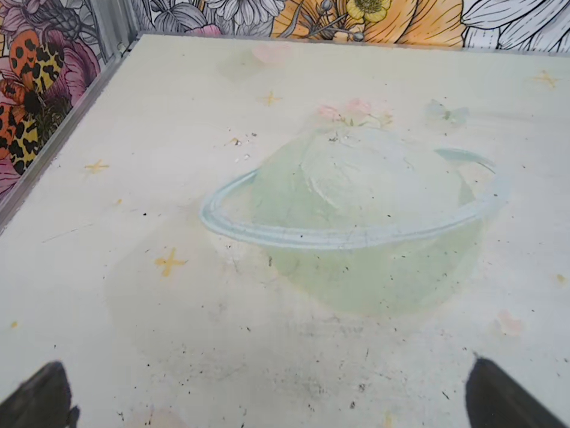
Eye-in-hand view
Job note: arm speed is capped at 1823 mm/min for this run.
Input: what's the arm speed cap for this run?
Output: 1823 mm/min
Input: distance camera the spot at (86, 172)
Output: 0.378 m
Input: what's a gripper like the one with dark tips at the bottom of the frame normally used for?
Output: It's used for grasping and moving objects.
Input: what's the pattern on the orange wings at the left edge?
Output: They have black leopard-style spots on orange and yellow.
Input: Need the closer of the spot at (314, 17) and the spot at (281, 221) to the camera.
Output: the spot at (281, 221)
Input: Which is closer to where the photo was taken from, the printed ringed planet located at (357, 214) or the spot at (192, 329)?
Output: the spot at (192, 329)
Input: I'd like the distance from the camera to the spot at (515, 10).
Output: 0.500 m
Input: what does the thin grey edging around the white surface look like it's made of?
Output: Looks like metal, maybe plastic
